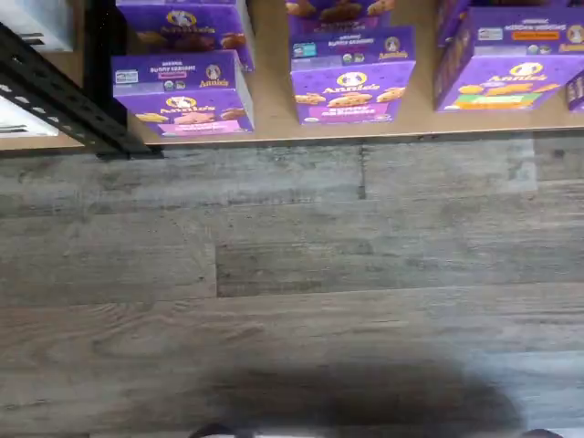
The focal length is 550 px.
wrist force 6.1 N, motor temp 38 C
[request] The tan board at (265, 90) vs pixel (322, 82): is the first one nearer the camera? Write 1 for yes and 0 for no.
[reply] 0
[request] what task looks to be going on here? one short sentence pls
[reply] No clear task is visible, but it may be picking or stocking items on a store-style shelf.
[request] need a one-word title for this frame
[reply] Shelf
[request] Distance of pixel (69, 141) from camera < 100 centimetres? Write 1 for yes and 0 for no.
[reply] 1
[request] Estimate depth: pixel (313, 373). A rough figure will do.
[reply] 83 centimetres
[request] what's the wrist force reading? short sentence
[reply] The wrist force reads 6.1 N.
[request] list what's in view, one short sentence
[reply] Purple Annie's boxes on a tan shelf, a black metal shelf post, some white boxes at the left and a grey wood-look floor.
